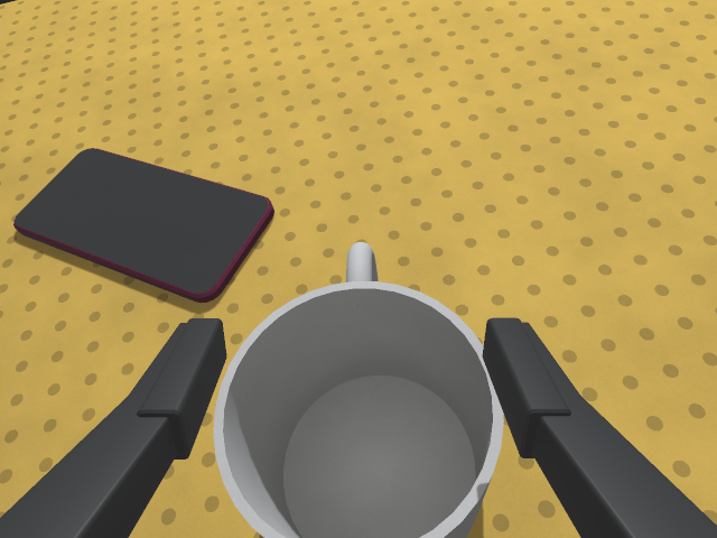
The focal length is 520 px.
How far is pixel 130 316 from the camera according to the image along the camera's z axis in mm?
280

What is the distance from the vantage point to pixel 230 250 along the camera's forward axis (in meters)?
0.287

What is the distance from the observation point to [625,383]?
8.98 inches

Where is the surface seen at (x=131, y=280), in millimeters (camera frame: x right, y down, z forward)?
(-129, 7, 294)

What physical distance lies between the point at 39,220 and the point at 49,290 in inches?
2.03

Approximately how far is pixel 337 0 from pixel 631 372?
37.0 centimetres

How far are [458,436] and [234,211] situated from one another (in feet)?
0.580

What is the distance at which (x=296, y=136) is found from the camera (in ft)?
1.139

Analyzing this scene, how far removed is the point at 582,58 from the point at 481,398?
0.286 meters

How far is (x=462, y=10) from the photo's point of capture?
1.336 ft

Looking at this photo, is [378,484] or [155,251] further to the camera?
[155,251]

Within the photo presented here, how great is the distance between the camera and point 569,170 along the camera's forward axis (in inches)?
11.85

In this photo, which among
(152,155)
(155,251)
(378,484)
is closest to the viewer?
(378,484)

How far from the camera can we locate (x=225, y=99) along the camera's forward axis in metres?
0.379

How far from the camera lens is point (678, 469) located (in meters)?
0.207

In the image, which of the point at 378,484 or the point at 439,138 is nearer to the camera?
the point at 378,484

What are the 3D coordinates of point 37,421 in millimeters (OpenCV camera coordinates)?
(-156, 74, 252)
